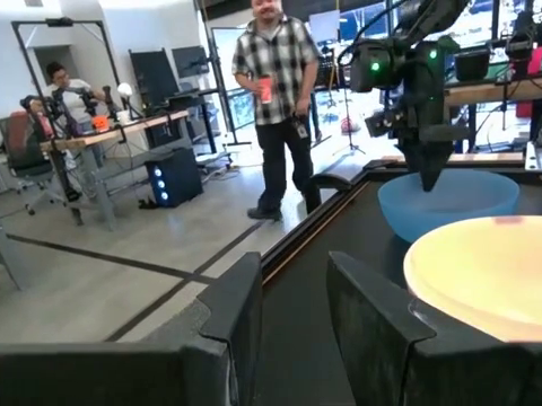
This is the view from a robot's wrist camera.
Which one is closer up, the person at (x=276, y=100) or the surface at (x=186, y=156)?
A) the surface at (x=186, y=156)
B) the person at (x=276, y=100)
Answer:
B)
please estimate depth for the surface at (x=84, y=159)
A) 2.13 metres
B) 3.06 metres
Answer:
B)
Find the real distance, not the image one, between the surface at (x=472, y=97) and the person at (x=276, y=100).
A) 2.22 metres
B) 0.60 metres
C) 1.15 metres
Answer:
C)
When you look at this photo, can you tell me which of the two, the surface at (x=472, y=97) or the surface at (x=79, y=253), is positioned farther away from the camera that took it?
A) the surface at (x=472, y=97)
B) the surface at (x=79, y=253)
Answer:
B)
